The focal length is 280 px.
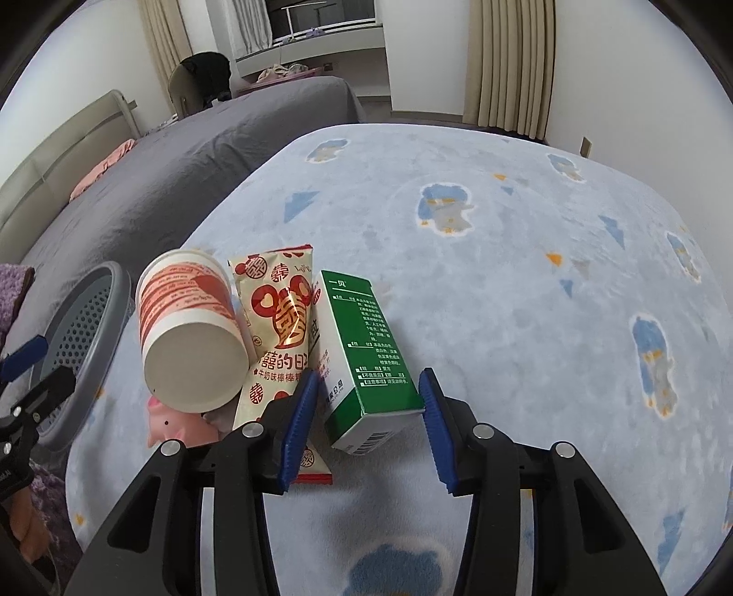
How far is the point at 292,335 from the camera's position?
0.413ft

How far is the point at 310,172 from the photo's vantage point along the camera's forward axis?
12.41 inches

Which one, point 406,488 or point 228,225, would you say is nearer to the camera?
point 406,488

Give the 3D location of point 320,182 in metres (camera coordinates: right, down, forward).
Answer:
(-0.056, -0.149, 0.295)

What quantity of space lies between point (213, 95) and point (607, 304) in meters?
2.345

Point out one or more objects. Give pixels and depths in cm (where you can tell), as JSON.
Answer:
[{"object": "pink pig toy", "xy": [177, 420], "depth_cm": 11.3}, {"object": "red-and-white paper cup", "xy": [193, 337], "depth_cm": 10.3}, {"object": "blue patterned blanket", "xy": [527, 284], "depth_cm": 18.3}, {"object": "green-and-white carton", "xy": [362, 353], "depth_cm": 11.4}, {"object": "grey perforated basket", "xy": [73, 321]}, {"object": "snack wrapper", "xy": [280, 339], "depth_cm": 12.6}]

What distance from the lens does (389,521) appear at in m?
0.111

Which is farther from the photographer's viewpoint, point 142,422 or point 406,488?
point 142,422

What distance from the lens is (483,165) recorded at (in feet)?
0.955

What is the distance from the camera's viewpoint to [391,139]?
1.172 feet

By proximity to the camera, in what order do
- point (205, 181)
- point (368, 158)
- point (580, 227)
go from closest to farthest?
point (580, 227), point (368, 158), point (205, 181)

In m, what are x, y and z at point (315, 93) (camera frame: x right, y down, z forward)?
(-0.184, -0.766, 0.749)

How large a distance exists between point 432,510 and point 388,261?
0.169 meters

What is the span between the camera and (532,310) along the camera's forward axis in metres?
0.170

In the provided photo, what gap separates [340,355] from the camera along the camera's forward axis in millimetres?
112

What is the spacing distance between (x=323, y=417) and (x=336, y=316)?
1.77 inches

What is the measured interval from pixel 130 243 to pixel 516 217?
2.024 ft

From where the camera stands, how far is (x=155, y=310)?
0.109 m
